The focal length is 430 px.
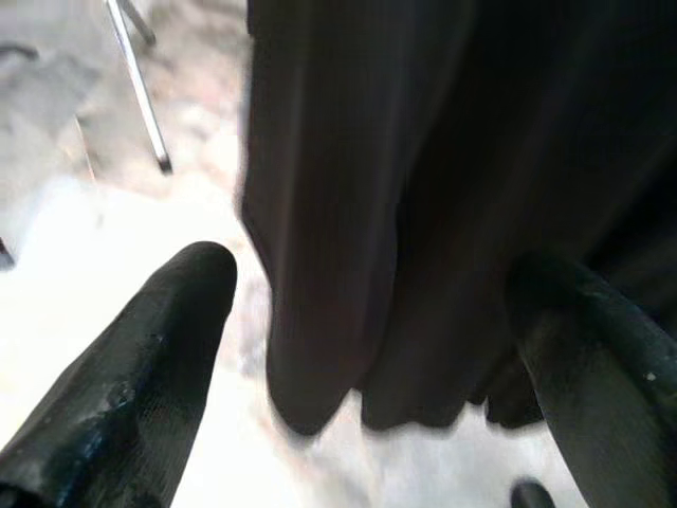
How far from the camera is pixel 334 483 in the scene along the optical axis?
0.664 meters

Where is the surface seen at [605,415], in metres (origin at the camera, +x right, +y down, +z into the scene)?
(0.040, 0.025, 0.066)

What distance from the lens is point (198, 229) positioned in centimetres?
86.1

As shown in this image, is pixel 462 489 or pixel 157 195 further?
pixel 157 195

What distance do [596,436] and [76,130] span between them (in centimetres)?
112.3

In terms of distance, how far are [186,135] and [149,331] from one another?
0.999 meters

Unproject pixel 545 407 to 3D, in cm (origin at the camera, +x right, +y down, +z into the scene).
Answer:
(3.9, 3.0, 8.3)

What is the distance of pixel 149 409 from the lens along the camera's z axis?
0.061 meters

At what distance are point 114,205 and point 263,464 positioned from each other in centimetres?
58.0

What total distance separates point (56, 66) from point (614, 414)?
1.303 meters

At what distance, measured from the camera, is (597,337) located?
0.069 m

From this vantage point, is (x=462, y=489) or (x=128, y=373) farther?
(x=462, y=489)

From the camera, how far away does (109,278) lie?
2.632 ft

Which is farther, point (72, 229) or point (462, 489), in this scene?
point (72, 229)

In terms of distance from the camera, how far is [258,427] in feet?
2.279

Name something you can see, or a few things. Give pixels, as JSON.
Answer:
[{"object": "dark cloth", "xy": [423, 212]}]

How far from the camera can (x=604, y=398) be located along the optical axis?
66 mm

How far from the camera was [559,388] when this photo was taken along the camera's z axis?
78 mm
